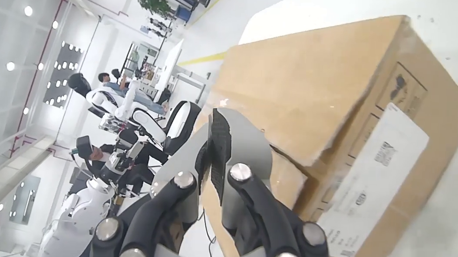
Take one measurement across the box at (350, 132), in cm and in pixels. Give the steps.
Real span ≈ 23.5 cm
Endpoints: (281, 37), (413, 217)
Span in pixels = √((413 − 281)² + (217 − 37)²) = 223 px
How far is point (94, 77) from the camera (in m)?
6.635
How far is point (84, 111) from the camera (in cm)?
666.5
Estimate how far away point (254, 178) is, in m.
0.084
